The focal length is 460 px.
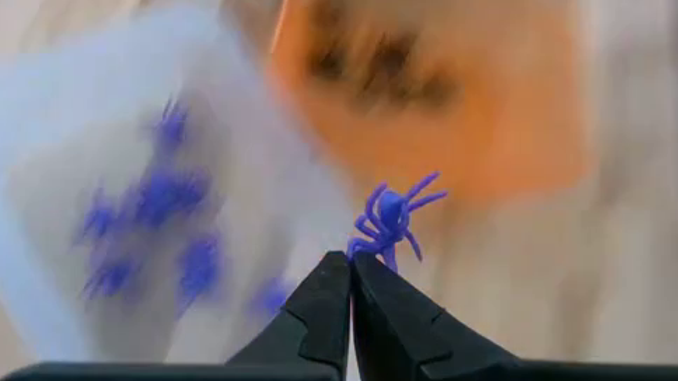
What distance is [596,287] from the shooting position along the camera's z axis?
13.40 inches

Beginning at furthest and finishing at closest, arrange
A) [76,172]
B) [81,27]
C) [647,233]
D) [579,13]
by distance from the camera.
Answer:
1. [579,13]
2. [647,233]
3. [81,27]
4. [76,172]

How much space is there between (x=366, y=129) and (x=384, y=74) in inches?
1.85

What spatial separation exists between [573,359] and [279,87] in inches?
10.49

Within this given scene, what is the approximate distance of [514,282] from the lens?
31.2 centimetres

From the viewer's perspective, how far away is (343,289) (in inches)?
3.25

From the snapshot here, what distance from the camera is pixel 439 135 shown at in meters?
0.323

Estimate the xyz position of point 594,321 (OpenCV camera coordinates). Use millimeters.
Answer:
(181, 93, 330)

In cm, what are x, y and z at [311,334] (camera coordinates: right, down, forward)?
(-0.4, 2.1, 6.6)

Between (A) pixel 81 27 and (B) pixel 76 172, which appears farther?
(A) pixel 81 27

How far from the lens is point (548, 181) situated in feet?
1.162

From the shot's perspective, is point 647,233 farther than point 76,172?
Yes

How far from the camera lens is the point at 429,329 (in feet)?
0.225

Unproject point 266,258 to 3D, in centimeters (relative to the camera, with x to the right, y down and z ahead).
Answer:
(-4.0, 3.8, 24.9)

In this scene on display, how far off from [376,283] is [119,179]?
0.624 feet

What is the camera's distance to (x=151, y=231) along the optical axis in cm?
22.8

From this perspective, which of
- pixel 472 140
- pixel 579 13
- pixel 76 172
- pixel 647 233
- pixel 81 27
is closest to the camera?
pixel 76 172

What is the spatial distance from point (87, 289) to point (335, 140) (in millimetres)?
163

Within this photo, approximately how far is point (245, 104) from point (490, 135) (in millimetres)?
183

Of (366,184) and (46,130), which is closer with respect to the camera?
(46,130)

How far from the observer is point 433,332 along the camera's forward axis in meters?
0.068

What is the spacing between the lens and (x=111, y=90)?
243mm

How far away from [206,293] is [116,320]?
4.4cm
